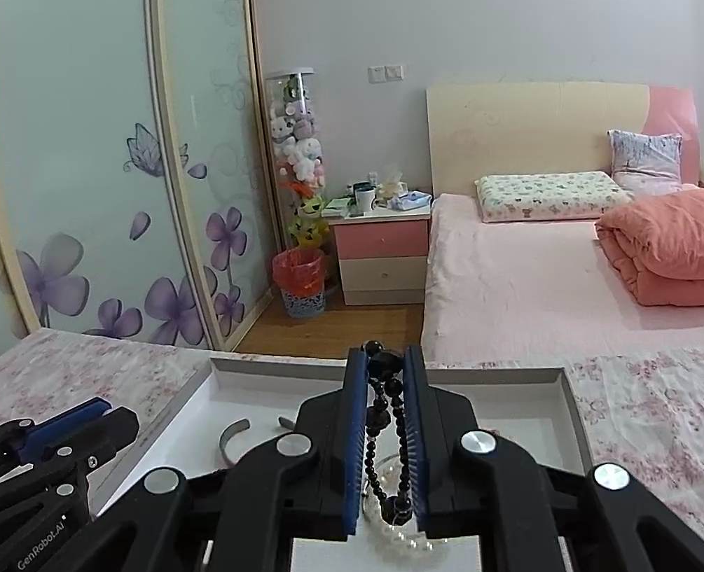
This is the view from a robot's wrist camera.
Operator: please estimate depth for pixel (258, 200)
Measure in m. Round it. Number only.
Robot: 2.2
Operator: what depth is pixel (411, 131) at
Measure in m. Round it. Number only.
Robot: 2.1
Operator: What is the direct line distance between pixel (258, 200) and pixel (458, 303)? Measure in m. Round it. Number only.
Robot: 1.4
